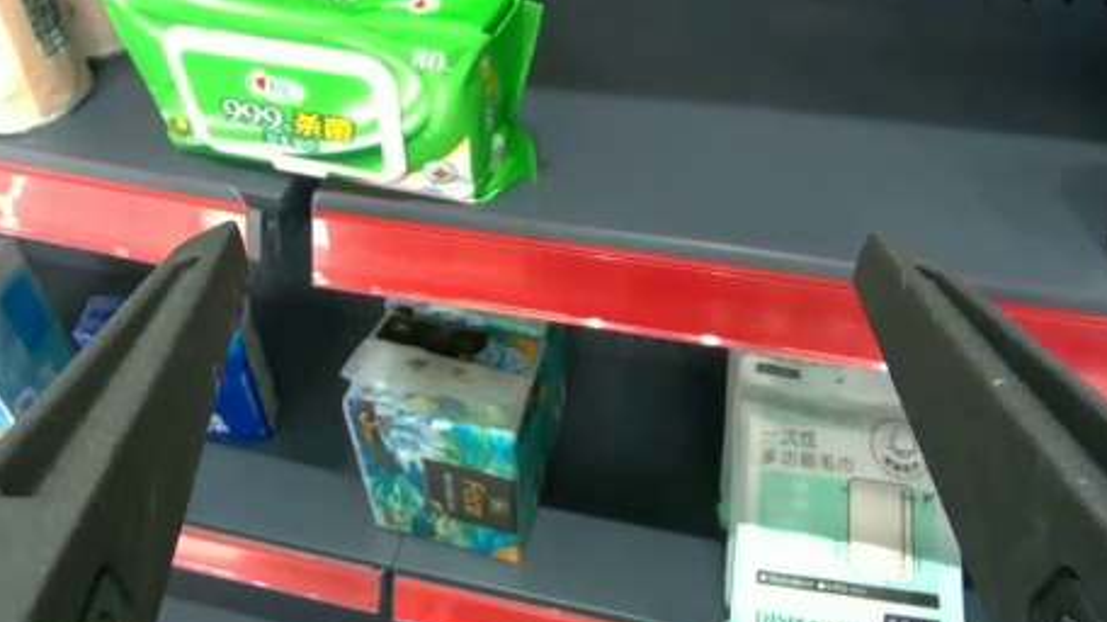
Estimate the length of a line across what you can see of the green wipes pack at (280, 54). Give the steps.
Actual span ≈ 19.1 cm
Edge pixels: (117, 33), (522, 87)
Apparent span = √((522 − 117)² + (87 − 33)²) = 409 px
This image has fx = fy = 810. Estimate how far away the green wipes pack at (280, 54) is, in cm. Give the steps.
Depth = focal length × actual span / apparent span = 810 × 19.1 / 409 = 37.8 cm
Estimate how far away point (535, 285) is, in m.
0.388
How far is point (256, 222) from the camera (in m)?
0.404
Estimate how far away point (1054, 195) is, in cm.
40.4
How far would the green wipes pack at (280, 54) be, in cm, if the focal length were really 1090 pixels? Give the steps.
Depth = focal length × actual span / apparent span = 1090 × 19.1 / 409 = 50.9 cm
